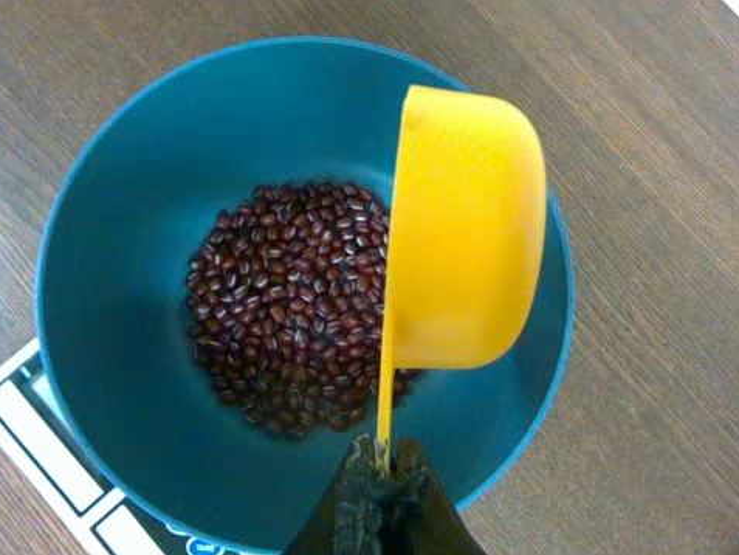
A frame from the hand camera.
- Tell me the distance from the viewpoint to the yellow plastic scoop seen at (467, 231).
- 9.0 cm.
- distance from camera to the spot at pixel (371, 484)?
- 7.4 cm.
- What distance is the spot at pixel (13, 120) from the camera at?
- 26.7 cm.
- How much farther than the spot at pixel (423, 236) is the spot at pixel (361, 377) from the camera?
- 12.4 cm.
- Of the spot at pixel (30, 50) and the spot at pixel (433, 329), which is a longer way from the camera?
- The spot at pixel (30, 50).
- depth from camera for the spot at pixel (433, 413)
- 20.4 cm.
